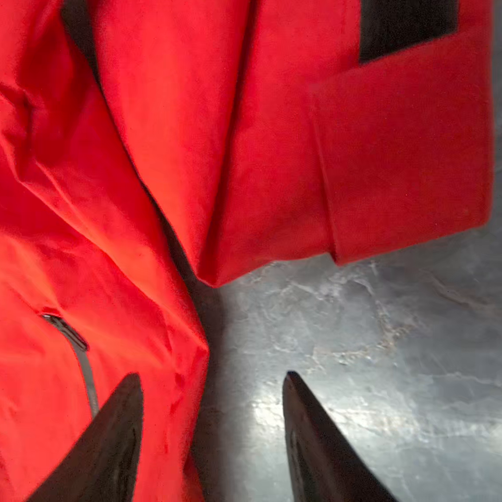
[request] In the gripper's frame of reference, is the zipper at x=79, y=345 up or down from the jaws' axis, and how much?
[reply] Go 6.1 cm down.
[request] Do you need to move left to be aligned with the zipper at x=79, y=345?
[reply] Yes.
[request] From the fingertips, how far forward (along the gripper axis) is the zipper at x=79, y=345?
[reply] About 7.7 cm, forward only.
